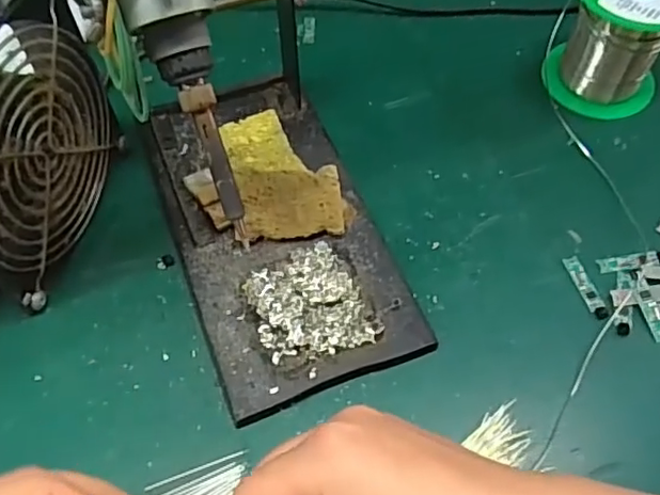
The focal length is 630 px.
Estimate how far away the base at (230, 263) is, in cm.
32.8
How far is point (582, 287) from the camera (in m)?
0.32
